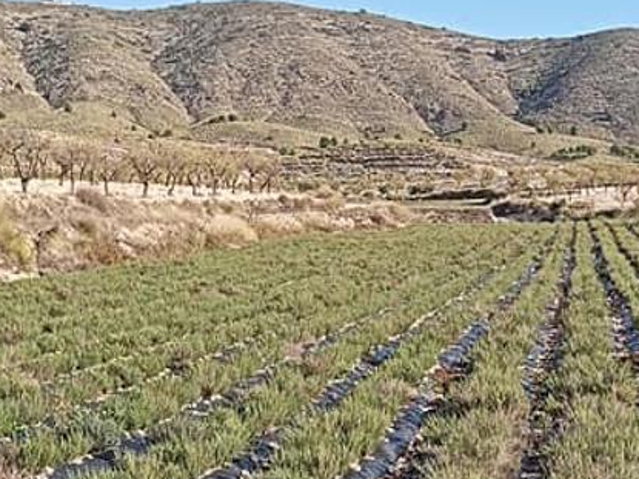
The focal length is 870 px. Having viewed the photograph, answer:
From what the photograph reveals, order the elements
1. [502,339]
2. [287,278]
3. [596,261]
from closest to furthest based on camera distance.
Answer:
[502,339] < [287,278] < [596,261]

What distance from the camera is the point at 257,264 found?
26825mm

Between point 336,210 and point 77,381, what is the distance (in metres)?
46.8

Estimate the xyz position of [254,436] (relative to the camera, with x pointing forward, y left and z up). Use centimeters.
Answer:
(826, 60, -185)

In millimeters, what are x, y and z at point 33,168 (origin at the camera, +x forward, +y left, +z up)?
(65269, 20905, 5221)

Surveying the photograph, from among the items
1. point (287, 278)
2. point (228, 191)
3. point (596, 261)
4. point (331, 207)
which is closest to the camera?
point (287, 278)

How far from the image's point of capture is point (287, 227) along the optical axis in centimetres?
4585

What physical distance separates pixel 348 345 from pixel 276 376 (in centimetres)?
244

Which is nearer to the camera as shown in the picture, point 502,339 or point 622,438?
point 622,438

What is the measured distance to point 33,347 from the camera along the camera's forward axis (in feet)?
41.5

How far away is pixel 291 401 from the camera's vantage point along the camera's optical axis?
30.5 ft

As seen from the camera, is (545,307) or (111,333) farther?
(545,307)

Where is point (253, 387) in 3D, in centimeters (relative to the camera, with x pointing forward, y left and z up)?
(1041, 77, -175)

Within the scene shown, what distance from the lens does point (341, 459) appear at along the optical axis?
7222mm

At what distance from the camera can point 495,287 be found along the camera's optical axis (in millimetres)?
21049

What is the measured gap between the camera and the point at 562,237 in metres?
41.2

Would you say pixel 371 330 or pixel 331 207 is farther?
pixel 331 207

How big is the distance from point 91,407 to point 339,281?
13.0 meters

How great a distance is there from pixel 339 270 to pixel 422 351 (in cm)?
1285

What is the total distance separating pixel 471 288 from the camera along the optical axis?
21.2m

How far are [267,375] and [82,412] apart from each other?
292 centimetres

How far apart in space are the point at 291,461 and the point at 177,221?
95.5 ft

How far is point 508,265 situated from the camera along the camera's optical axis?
1064 inches
